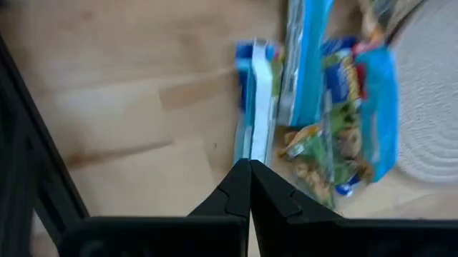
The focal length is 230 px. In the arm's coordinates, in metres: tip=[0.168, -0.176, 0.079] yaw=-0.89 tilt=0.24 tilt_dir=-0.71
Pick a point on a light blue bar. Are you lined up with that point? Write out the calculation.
Light blue bar: pixel (252, 101)
Where the gripper would land: (220, 126)
Offset right in the image ≈ 0.020 m
Offset up in the image ≈ 0.022 m
Image right, in the arm's axes = (cos(yaw), sin(yaw)) = (cos(-0.89), sin(-0.89)) = (0.629, -0.777)
Image up, in the arm's axes = (-sin(yaw), cos(yaw)) = (0.777, 0.629)
Move = offset right × image right + offset up × image up = 0.020 × (0.629, -0.777) + 0.022 × (0.777, 0.629) = (0.030, -0.002) m
Target = tip + move = (0.168, -0.176) + (0.030, -0.002) = (0.198, -0.178) m
Distance to move = √(0.030² + (-0.002)²) = 0.030 m
Lined up (within 0.02 m)? 0.030 ≥ 0.02, so no
